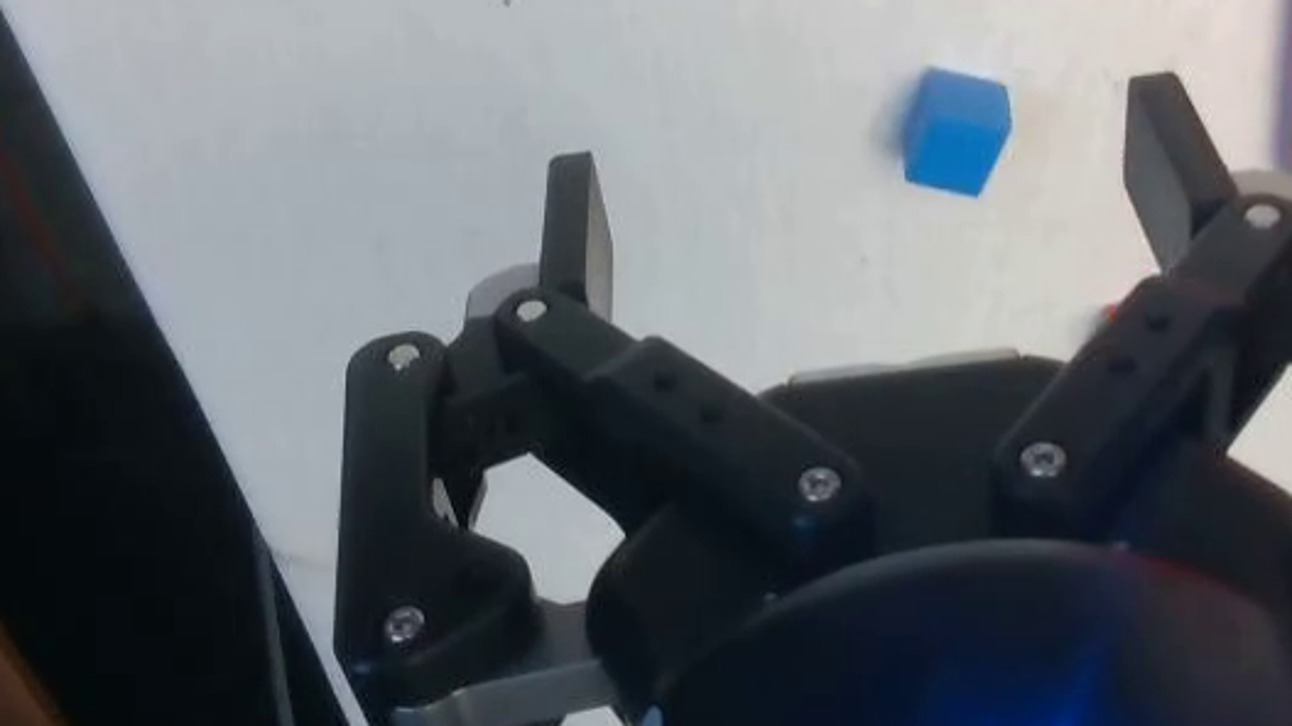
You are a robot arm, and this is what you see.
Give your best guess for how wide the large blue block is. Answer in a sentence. That'd be about 35mm.
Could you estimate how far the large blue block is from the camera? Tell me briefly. Depth: 502mm.
